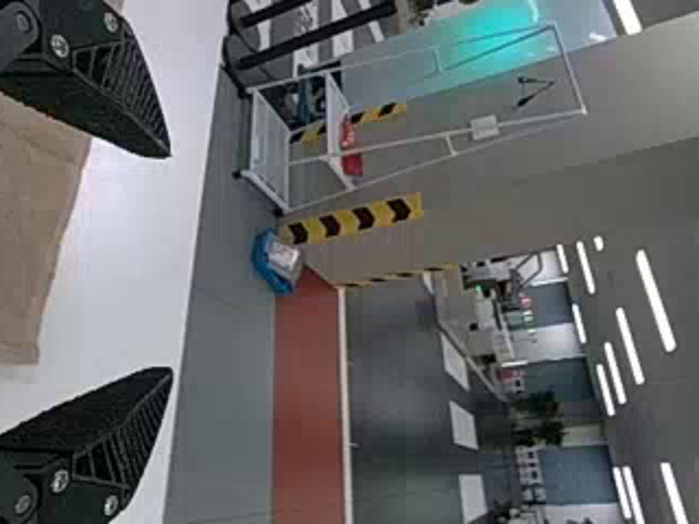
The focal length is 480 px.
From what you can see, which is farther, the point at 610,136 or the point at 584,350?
the point at 584,350

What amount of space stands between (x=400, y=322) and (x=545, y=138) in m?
2.86

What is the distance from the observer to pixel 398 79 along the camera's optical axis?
2.63 metres

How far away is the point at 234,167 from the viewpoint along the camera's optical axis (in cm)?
232.2

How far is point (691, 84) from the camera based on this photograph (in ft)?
6.65

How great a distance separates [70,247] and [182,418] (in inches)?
53.93

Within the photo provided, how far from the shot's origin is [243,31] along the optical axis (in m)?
2.62

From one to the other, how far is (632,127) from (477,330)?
22.281ft

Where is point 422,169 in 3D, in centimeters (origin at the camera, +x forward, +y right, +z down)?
(239.9, 37.1, -47.0)

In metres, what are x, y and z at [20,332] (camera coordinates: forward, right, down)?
(0.368, -0.256, 0.055)

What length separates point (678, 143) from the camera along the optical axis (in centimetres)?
195.9

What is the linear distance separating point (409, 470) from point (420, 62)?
3.26m

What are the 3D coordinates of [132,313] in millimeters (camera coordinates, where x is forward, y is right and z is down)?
(484, -222, 53)

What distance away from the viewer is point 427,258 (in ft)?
9.39

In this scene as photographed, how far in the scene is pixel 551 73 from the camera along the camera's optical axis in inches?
91.10

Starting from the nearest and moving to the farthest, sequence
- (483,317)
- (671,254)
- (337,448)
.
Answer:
(337,448) < (671,254) < (483,317)

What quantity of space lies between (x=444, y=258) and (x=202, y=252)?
1.50 metres

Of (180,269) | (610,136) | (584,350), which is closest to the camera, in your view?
(180,269)

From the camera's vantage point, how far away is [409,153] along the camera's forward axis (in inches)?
96.83

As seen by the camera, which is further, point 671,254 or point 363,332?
point 671,254

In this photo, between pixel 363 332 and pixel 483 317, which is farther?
pixel 483 317

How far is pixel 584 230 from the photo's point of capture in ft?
8.57

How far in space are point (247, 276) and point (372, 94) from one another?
1264 mm
